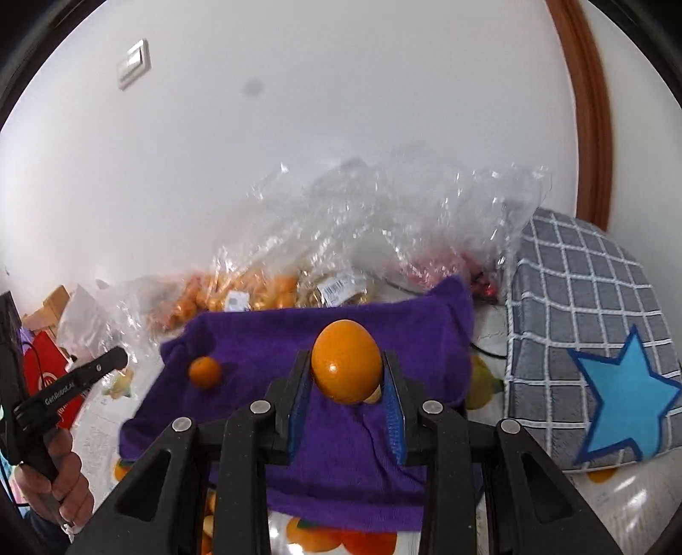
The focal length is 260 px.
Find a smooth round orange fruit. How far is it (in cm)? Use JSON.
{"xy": [346, 357], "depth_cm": 10.5}
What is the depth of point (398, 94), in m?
0.301
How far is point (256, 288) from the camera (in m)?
0.361
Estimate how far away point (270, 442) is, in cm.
6.7
